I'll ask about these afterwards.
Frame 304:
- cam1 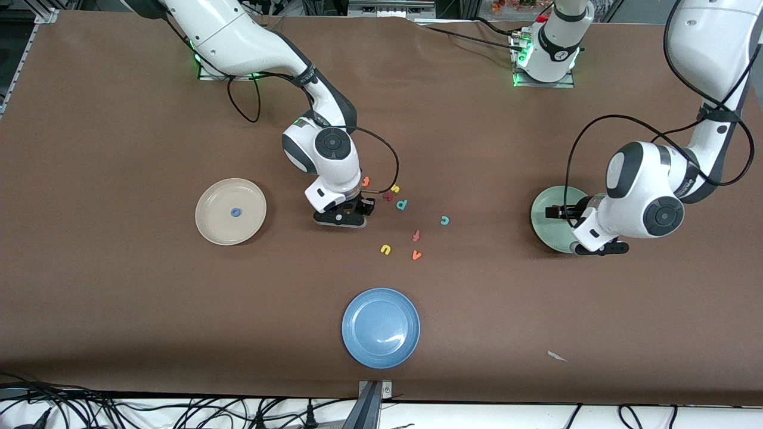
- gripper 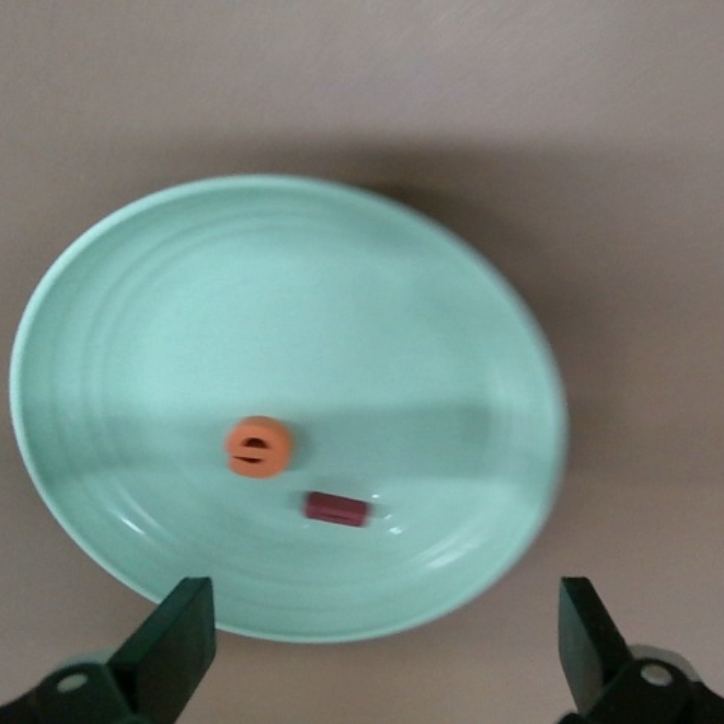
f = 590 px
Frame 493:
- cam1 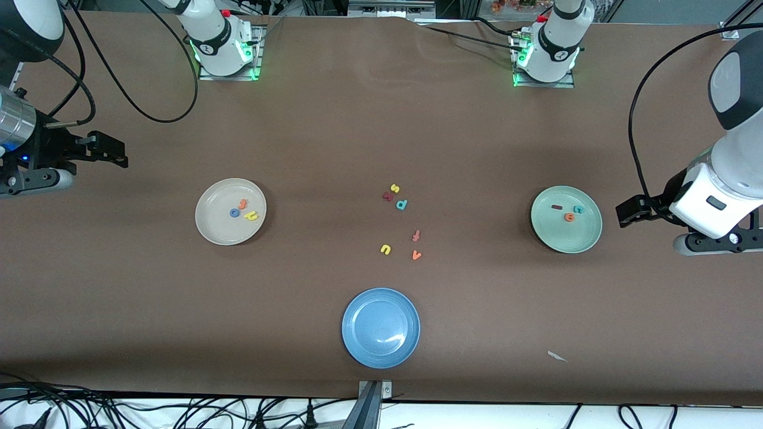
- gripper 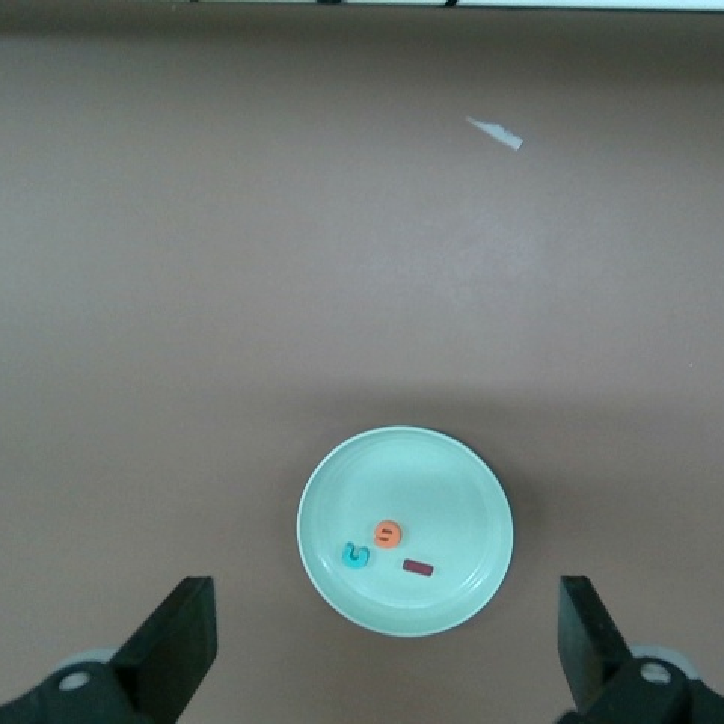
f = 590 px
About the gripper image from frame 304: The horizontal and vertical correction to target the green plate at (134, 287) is 0.092m left and 0.087m up.
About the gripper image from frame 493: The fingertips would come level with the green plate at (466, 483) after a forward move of 0.368m.
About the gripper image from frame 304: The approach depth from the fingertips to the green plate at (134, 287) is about 0.048m.
